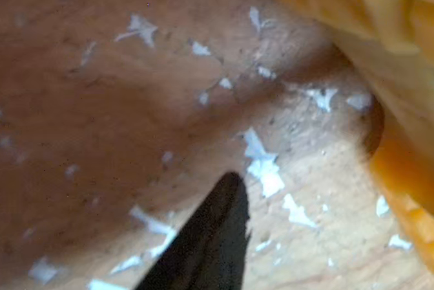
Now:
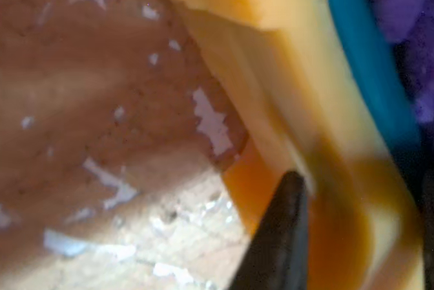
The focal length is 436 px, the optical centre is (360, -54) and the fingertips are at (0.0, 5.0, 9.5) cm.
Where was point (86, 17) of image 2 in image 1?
[133, 54]
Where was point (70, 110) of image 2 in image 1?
[117, 156]
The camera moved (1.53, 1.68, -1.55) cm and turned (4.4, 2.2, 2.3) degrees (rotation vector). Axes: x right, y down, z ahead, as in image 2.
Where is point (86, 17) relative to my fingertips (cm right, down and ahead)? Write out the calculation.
In image 1: (133, 54)
Lens distortion: small
Without the rotation = (133, 54) rotated by (-4.4, -2.2, -2.3) degrees = (111, 103)
Parallax in y = 103 − 17 = 86 px
Pixels from centre = 103 − (-54) = 157 px
Depth = (focal length × move down − pixels from centre × move ahead) / parallax = (436 × 1.68 − 157 × (-1.55)) / 86 = (732.48 − (-243.35)) / 86 = 975.83 / 86 = 11.3 cm
Right of the camera = (x − centre x) × depth / focal length = (86 − 360) × 11.3 / 436 = -7.1 cm
Down from the camera = (y − centre y) × depth / focal length = (17 − (-54)) × 11.3 / 436 = 1.8 cm
Offset = (right, down, depth) − fingertips = (-7.1, 1.8, 11.3) − (0.0, 5.0, 9.5) = (-7.1, -3.2, 1.8) cm
Between the fingers? no
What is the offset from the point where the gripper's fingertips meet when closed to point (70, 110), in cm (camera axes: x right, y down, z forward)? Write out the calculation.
In image 1: (117, 156)
Lens distortion: small
Without the rotation = (117, 156) rotated by (-4.4, -2.2, -2.3) degrees = (93, 215)
Parallax in y = 215 − 110 = 105 px
Pixels from centre = 215 − (-54) = 269 px
Depth = (focal length × move down − pixels from centre × move ahead) / parallax = (436 × 1.68 − 269 × (-1.55)) / 105 = (732.48 − (-416.95)) / 105 = 1149.43 / 105 = 10.9 cm
Right of the camera ≈ -7.3 cm
Down from the camera ≈ 3.9 cm
Offset = (right, down, depth) − fingertips = (-7.3, 3.9, 10.9) − (0.0, 5.0, 9.5) = (-7.3, -1.1, 1.4) cm
Between the fingers? no
